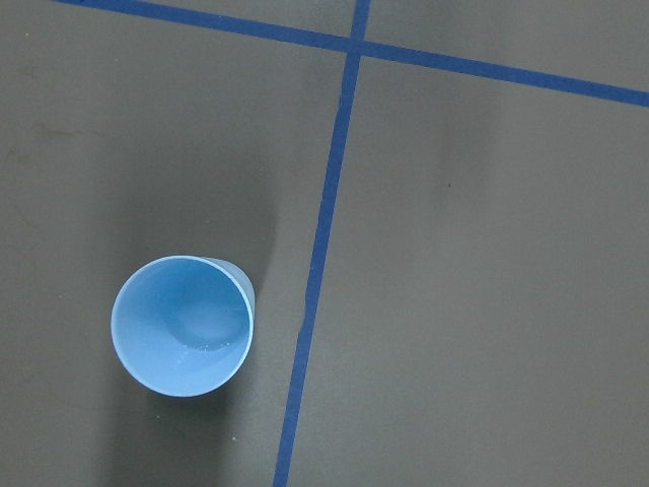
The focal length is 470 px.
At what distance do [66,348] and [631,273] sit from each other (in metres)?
0.419

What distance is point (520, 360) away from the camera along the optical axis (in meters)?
0.348

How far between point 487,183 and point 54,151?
309 millimetres

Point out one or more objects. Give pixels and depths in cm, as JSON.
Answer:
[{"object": "light-blue cup", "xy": [184, 325], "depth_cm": 33.1}]

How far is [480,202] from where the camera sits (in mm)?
340

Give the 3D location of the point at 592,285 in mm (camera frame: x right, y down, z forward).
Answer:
(199, 32, 347)

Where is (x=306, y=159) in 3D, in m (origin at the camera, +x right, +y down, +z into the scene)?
(-0.013, -0.059, 0.335)

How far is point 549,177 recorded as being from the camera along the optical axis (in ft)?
1.118

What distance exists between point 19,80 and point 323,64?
213mm

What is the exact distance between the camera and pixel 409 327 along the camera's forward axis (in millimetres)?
344

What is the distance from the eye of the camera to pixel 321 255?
33.9 centimetres

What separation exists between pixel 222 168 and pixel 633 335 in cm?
32.8

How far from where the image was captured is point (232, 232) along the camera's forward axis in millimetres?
336

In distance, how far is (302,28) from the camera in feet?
1.079

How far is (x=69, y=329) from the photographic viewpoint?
13.29 inches
